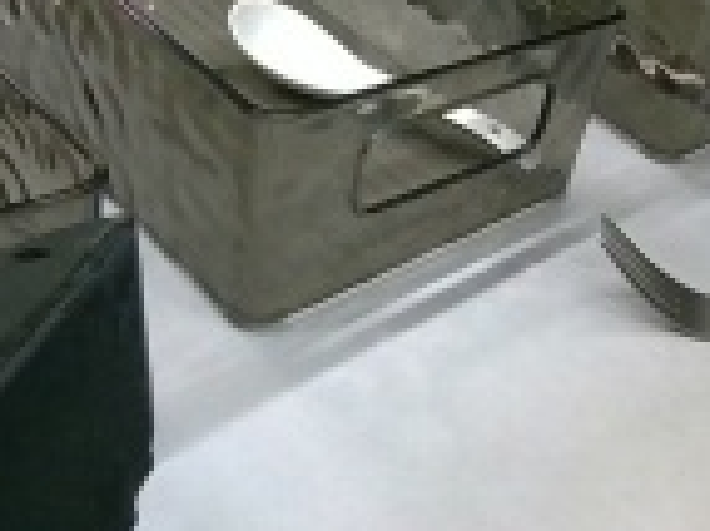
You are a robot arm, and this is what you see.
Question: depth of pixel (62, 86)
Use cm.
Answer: 37 centimeters.

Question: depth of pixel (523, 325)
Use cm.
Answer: 34 centimeters.

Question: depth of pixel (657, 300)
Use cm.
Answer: 36 centimeters.

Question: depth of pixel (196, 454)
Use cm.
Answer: 29 centimeters.

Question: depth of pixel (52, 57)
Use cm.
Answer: 37 centimeters.

